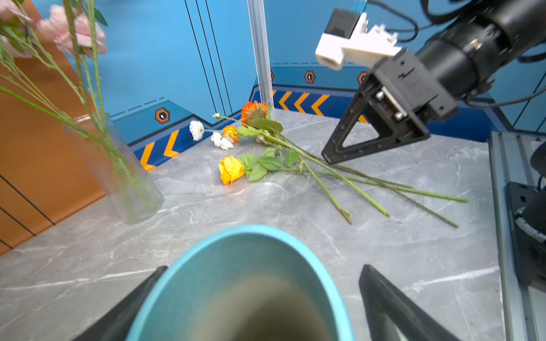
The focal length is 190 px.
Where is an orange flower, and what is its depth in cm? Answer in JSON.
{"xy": [254, 110], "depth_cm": 57.5}
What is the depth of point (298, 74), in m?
0.75
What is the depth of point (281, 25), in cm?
70.5
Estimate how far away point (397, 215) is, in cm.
33.2
